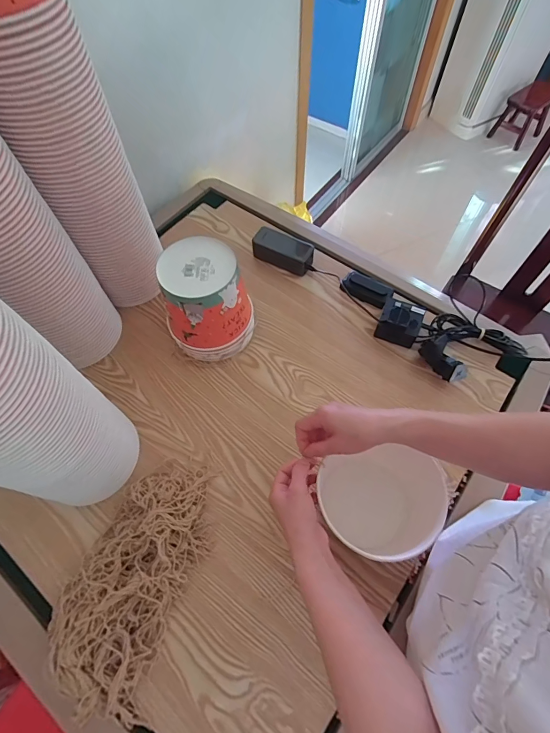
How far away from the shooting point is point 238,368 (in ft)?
2.331

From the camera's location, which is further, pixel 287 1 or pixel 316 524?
pixel 287 1

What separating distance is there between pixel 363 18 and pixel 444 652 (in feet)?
8.015

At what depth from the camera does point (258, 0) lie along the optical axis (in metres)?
1.032

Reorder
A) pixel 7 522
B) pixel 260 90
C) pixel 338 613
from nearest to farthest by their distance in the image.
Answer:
pixel 338 613 < pixel 7 522 < pixel 260 90

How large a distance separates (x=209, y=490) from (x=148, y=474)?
10.4 cm

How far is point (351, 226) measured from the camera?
7.243ft

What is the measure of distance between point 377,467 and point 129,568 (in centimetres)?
40.2

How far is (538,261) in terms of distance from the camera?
1087 mm

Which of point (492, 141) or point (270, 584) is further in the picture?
point (492, 141)

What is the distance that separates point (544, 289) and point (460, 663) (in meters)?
1.180

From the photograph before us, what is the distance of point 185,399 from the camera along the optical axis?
26.85 inches

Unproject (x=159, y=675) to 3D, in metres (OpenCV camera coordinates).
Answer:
(-0.154, 0.412, 0.493)

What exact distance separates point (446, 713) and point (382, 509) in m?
0.307

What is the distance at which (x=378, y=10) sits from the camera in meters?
1.727

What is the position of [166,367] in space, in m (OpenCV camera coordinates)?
(-0.209, 0.002, 0.712)

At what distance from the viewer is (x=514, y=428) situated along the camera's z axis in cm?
40.5

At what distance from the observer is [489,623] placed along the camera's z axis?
282mm

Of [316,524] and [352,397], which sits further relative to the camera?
[352,397]

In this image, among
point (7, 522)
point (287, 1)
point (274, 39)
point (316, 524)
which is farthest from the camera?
point (274, 39)

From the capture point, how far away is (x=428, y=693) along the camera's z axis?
32.0 cm

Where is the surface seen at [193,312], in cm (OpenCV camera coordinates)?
(-13.2, -8.7, 59.6)

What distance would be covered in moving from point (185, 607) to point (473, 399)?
58.6 cm
